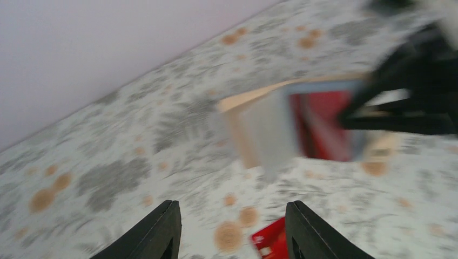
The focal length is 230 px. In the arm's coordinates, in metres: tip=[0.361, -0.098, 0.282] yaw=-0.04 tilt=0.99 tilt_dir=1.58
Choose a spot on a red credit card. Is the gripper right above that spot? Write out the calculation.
Red credit card: at (269, 238)
Going straight down, the gripper lands at: (250, 255)
Error right in the picture ≈ 0.028 m
Error up in the picture ≈ 0.022 m
Picture right, in the arm's axes = (cos(yaw), sin(yaw)) = (cos(-0.04), sin(-0.04)) = (0.999, -0.040)
Picture up, in the arm's axes = (-sin(yaw), cos(yaw)) = (0.040, 0.999)
Move = error right × picture right + error up × picture up = 0.028 × (0.999, -0.040) + 0.022 × (0.040, 0.999) = (0.029, 0.021) m
Target = tip + move = (0.361, -0.098) + (0.029, 0.021) = (0.390, -0.077) m
Distance to move = √(0.029² + 0.021²) = 0.036 m
Lined up (within 0.02 m)? 0.036 ≥ 0.02, so no
